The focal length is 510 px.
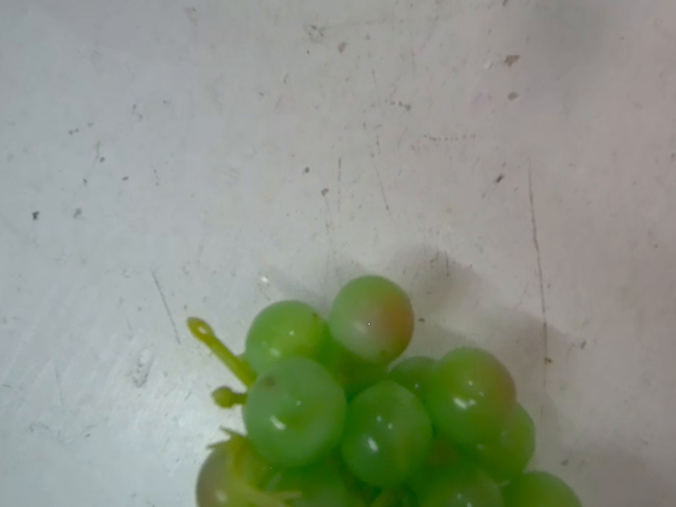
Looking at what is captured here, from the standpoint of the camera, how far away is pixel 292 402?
0.095 m

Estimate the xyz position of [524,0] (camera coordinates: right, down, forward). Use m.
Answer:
(0.051, -0.064, 0.133)

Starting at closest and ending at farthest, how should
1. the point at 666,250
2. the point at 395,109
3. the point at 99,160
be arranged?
the point at 666,250
the point at 395,109
the point at 99,160

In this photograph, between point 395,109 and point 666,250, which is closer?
point 666,250

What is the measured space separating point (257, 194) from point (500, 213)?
0.067 metres

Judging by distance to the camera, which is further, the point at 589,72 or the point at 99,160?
the point at 99,160

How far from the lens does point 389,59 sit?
0.142m

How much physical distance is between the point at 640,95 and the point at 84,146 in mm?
156

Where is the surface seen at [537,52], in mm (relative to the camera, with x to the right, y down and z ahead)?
(54, -50, 131)

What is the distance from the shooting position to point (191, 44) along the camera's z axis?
15.9 centimetres

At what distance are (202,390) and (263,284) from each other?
3.1 centimetres

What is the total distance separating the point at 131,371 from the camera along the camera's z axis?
151mm

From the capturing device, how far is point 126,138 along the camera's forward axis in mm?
160

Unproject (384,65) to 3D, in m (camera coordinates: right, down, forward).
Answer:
(0.014, -0.048, 0.142)

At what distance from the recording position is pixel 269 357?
108 mm

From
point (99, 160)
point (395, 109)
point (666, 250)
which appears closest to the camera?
point (666, 250)

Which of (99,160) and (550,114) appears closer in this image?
(550,114)

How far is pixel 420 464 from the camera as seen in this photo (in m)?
0.099

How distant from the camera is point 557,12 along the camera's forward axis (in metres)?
0.131

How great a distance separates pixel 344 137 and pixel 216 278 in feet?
0.166

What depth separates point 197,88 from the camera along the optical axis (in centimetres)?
15.6

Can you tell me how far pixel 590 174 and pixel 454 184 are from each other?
3.5 cm

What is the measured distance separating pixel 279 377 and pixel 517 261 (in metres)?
0.066
